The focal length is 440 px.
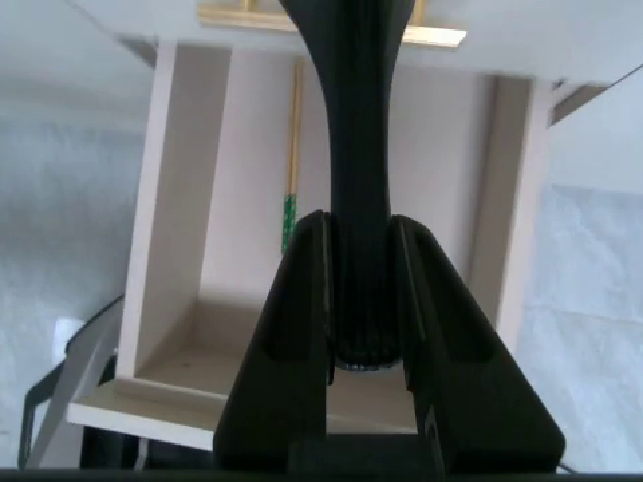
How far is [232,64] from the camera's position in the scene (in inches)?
21.18

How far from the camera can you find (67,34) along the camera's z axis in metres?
0.381

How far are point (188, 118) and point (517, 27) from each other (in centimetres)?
31.5

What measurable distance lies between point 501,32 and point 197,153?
32.7cm

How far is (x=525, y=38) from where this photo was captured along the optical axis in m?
0.300

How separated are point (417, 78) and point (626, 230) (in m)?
0.605

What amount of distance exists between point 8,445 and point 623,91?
1.342 metres

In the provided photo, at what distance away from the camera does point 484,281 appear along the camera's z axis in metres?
0.449

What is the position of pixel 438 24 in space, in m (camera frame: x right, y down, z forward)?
(0.077, -0.142, 0.285)

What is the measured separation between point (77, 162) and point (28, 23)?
650 millimetres

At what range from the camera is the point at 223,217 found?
55.1 cm

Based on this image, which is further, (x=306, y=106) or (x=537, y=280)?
(x=537, y=280)

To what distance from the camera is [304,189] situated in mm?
542

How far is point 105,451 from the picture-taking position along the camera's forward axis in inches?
28.73

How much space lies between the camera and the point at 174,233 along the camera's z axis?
463 millimetres

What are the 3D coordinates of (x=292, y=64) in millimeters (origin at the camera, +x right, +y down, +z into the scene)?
(-35, -214, 532)

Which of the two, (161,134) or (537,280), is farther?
(537,280)

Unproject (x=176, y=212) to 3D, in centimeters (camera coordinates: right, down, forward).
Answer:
(-15.1, -3.0, 45.9)

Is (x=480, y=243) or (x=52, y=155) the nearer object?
(x=480, y=243)

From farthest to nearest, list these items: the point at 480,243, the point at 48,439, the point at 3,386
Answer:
the point at 3,386, the point at 48,439, the point at 480,243

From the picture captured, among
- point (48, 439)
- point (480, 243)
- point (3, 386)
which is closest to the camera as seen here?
point (480, 243)

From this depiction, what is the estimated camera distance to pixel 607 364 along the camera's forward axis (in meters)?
0.857

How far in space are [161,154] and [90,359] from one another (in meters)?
0.472
